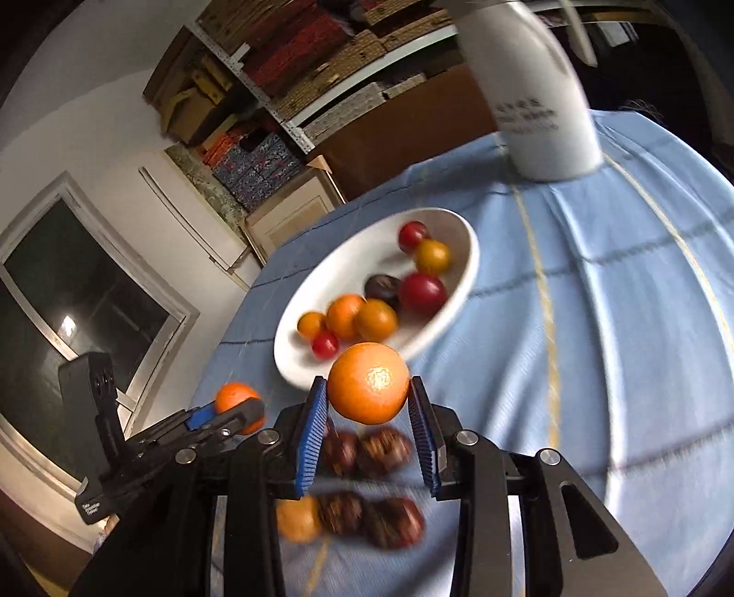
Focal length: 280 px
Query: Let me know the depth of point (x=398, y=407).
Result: 11.3 cm
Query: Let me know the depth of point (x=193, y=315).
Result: 125.3 cm
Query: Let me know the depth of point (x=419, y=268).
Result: 27.0 cm
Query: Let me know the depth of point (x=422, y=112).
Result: 87.9 cm
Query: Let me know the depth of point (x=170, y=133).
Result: 112.1 cm
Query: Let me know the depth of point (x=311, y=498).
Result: 18.3 cm
